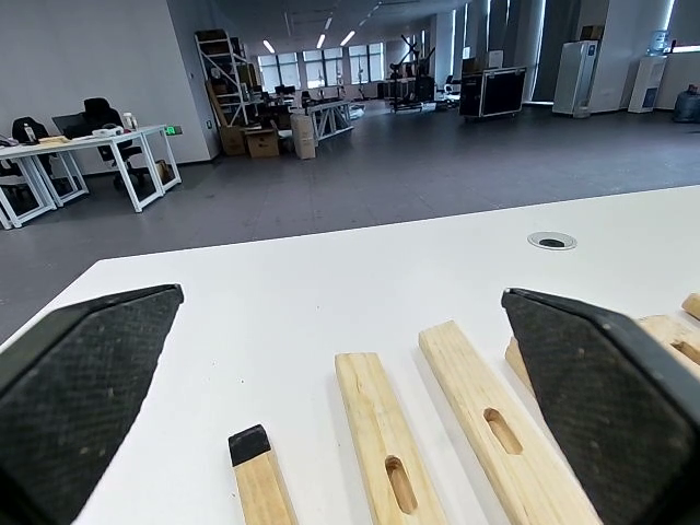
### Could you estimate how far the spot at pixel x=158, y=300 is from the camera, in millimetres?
The camera is 84 millimetres from the spot at pixel x=158, y=300.

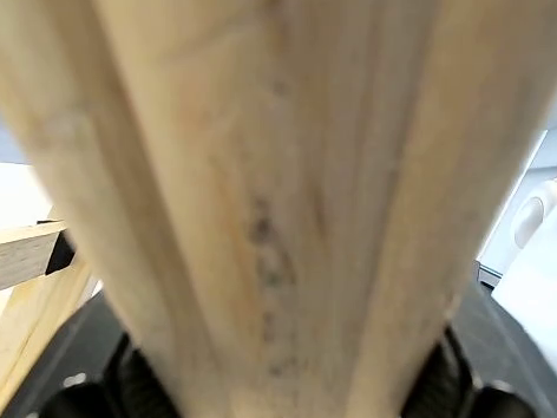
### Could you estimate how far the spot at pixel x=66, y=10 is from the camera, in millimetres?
The camera is 39 millimetres from the spot at pixel x=66, y=10.

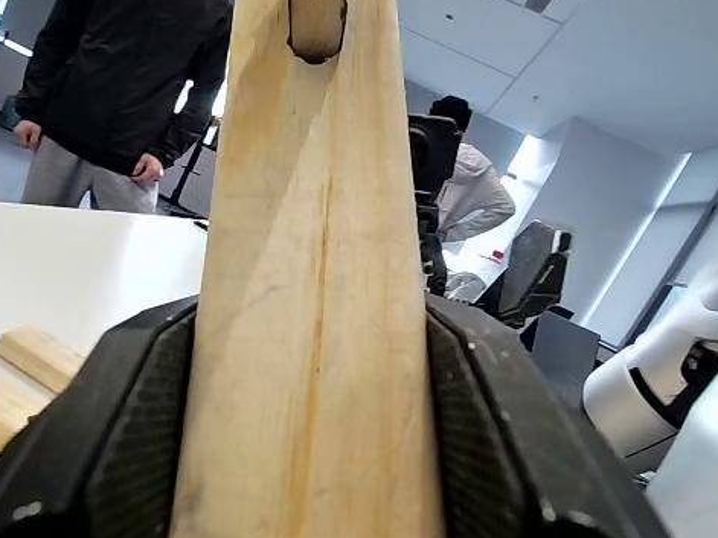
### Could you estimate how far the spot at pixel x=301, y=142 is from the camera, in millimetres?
The camera is 94 millimetres from the spot at pixel x=301, y=142.

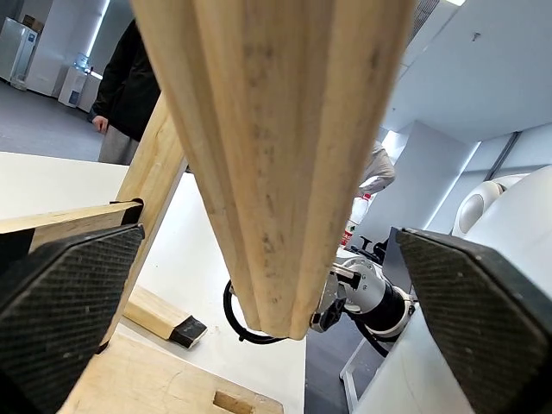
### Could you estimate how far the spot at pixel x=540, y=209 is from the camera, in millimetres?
The camera is 167 millimetres from the spot at pixel x=540, y=209.

